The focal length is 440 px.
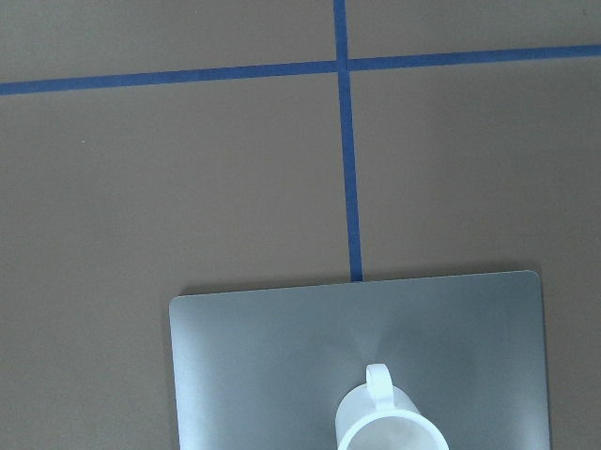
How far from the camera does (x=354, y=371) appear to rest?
362mm

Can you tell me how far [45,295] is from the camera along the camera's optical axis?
37.2 centimetres

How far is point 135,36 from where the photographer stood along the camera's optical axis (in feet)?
1.207

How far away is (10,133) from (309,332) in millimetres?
305

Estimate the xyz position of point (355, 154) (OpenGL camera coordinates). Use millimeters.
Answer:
(46, 62, -369)

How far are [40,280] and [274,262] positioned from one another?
0.201m

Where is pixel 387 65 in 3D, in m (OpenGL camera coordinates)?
(0.073, 0.137, -0.367)

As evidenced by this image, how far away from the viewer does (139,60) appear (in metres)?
0.368

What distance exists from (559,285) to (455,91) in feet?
0.613

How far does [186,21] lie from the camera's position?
0.367 meters

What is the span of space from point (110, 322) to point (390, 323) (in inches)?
9.34

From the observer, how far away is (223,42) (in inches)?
14.47

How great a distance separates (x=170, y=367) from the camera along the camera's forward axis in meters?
0.372

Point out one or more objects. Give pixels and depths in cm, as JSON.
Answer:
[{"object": "cup", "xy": [387, 427], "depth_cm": 33.8}]

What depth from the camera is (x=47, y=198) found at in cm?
37.1
